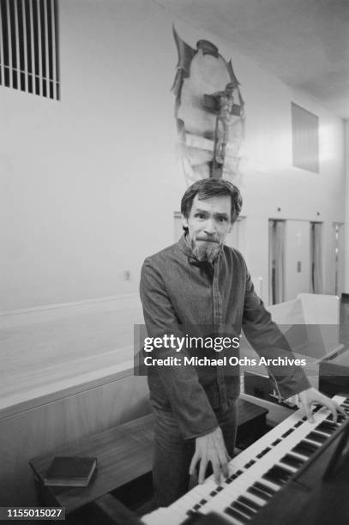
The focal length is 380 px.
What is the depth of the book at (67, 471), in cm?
140.3
